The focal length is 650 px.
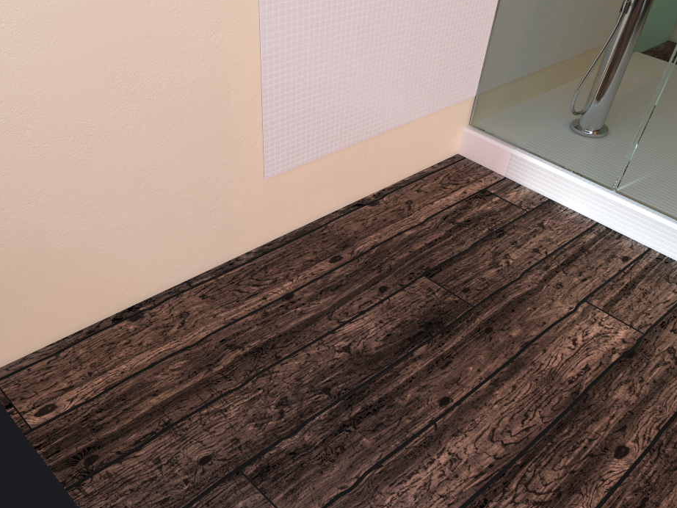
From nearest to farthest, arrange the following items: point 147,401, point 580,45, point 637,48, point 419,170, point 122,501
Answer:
point 122,501 < point 147,401 < point 637,48 < point 580,45 < point 419,170

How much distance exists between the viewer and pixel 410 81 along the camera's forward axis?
2.28 m

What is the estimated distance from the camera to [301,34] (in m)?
1.82

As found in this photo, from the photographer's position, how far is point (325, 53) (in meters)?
1.92

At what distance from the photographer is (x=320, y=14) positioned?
1833mm

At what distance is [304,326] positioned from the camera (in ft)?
6.30

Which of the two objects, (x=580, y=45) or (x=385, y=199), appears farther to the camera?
(x=385, y=199)

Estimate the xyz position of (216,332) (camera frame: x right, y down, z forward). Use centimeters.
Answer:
(-35, 23, 188)

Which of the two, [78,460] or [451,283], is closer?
[78,460]

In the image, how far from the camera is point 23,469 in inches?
24.6

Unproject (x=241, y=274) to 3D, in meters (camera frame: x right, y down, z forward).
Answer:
(-0.31, 0.07, 2.08)

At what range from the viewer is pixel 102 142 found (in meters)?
1.57

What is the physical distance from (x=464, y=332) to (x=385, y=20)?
987 mm

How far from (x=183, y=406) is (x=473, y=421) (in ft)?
2.47

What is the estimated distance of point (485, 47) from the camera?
8.16ft

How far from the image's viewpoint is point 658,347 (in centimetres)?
192

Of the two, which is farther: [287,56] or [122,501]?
[287,56]

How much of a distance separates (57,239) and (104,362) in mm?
364

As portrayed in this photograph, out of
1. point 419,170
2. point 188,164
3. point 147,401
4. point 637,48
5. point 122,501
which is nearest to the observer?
point 122,501

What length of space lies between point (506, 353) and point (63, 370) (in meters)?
1.23

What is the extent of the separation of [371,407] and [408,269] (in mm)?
590

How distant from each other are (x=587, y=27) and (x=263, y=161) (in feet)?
3.84

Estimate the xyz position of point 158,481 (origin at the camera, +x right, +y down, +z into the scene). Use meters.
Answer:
(-0.42, 0.53, 1.51)
